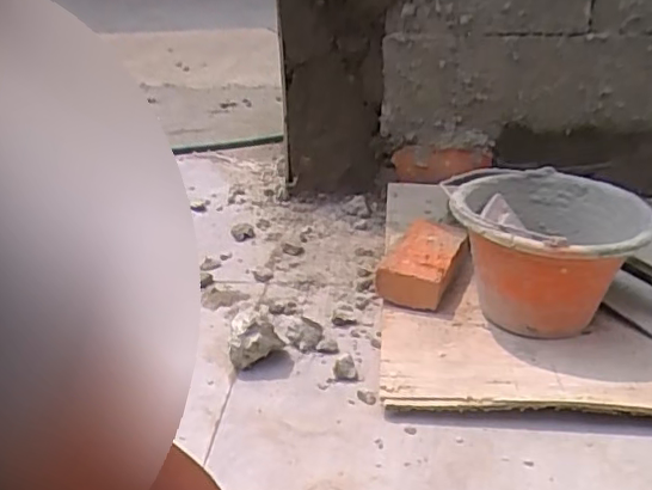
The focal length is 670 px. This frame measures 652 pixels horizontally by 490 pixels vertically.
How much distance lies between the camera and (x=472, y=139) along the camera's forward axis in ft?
4.100

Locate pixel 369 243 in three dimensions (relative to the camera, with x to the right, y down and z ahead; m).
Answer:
(0.076, -0.003, 1.170)

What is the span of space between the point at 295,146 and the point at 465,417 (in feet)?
2.266

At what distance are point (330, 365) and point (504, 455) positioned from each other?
24.5cm

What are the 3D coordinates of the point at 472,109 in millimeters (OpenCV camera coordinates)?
(269, -249, 1229)

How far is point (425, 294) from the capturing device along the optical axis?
955mm

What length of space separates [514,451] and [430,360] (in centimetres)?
15.9

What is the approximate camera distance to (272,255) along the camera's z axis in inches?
44.65

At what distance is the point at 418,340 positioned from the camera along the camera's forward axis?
89.8 cm

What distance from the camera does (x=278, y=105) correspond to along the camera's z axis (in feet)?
6.591

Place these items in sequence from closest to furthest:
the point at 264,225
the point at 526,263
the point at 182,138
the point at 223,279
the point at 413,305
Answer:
the point at 526,263, the point at 413,305, the point at 223,279, the point at 264,225, the point at 182,138

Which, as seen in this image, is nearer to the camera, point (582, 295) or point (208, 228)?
point (582, 295)

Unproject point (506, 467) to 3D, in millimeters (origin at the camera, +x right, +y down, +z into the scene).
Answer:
(192, 236, 715)

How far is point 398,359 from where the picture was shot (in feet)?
2.825

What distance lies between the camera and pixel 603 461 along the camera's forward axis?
0.720 metres

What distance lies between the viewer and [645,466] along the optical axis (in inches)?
28.01

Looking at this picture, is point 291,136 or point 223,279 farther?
point 291,136

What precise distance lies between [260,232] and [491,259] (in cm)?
48.1

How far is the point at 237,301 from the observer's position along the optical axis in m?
1.018

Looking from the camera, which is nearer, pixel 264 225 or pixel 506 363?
pixel 506 363

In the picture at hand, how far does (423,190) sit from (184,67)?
158.9 centimetres

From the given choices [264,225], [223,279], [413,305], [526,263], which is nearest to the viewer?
[526,263]

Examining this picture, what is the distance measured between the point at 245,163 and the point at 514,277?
815 millimetres
